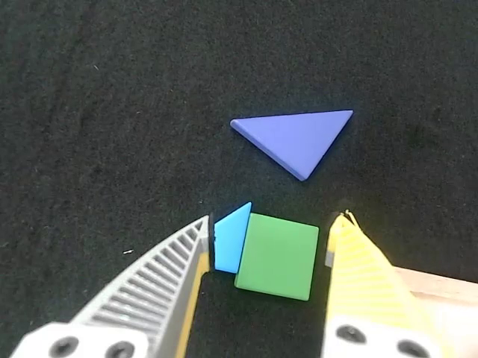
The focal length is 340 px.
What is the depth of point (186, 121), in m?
0.17
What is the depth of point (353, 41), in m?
0.19
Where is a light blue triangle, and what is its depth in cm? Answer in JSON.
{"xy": [232, 240], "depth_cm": 15.5}
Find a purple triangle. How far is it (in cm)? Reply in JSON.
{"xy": [297, 138], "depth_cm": 17.0}
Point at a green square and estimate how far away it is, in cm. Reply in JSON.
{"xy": [278, 256], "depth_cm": 15.7}
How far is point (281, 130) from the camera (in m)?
0.17
